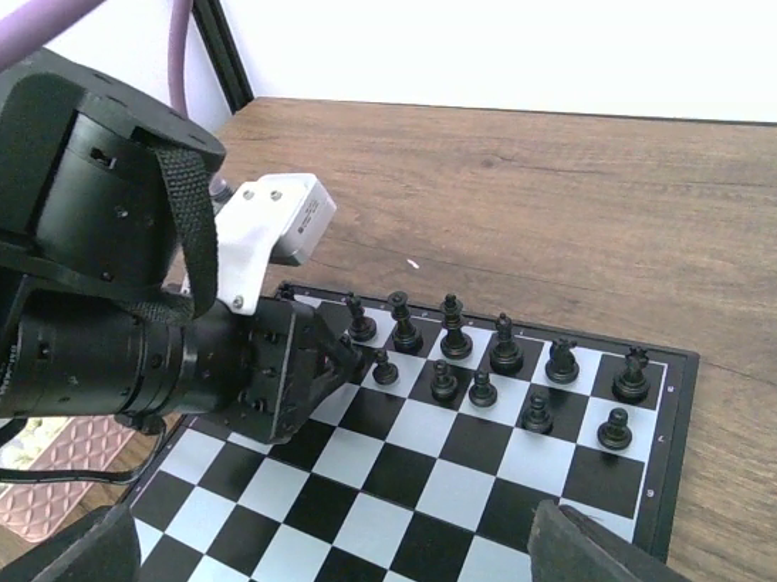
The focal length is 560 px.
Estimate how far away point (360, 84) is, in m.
0.678
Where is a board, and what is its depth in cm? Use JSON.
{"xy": [352, 550], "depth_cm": 27.5}
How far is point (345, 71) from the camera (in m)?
0.676
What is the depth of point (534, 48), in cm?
53.0
